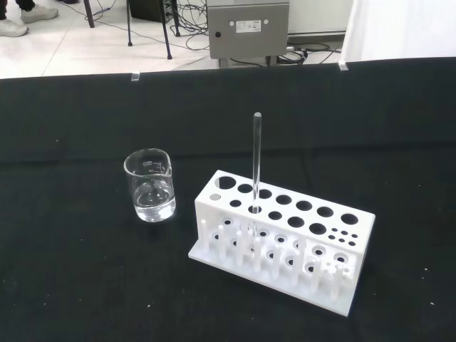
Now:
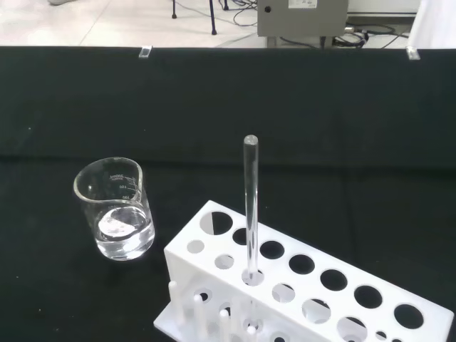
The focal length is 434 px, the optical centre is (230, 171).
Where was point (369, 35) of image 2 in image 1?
[308, 52]
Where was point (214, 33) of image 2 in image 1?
[169, 58]
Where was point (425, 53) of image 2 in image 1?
[352, 65]
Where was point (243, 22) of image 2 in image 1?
[195, 46]
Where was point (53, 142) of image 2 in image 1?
[80, 149]
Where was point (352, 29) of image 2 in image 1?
[293, 48]
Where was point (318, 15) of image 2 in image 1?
[263, 37]
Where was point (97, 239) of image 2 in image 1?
[139, 207]
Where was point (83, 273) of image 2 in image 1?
[130, 232]
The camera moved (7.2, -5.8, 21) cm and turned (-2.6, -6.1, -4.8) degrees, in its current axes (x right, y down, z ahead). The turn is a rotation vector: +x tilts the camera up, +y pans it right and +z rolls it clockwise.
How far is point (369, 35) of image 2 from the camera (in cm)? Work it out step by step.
In image 1: (308, 52)
Lens distortion: small
With the camera's turn undone = (308, 52) rotated by (2.6, 6.1, 4.8) degrees = (369, 36)
Shift in y = 36 - 35 = 1 px, too small to triangulate
Depth ≈ 243.2 cm
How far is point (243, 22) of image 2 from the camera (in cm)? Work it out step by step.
In image 1: (195, 46)
Lens distortion: small
With the camera's turn undone = (195, 46) rotated by (2.6, 6.1, 4.8) degrees = (253, 24)
Shift in x = 253 - 243 = 10 px
Pixels from centre = 253 - 230 = 23 px
Depth = (focal length · move right - pixels from centre · move ahead) / shift = (434 · 7.2 - 23 · 21) / 10 = (3124.8 - 483) / 10 = 2641.8 / 10 = 264.2 cm
